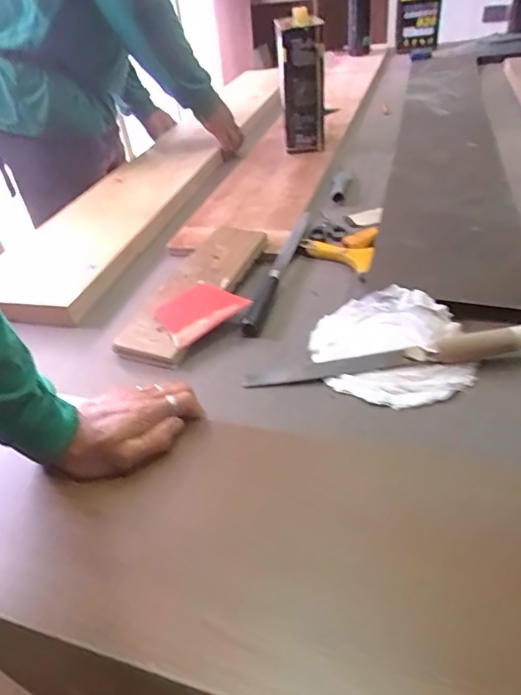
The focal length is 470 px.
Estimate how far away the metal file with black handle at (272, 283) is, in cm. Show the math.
Edges: (303, 214), (248, 337)
Real size ≈ 20.6 cm
Size in the image = √((303 − 248)² + (337 − 214)²) = 135 px
Distance = focal length × real size ÷ size in the image = 470 × 20.6 ÷ 135 = 71.7 cm
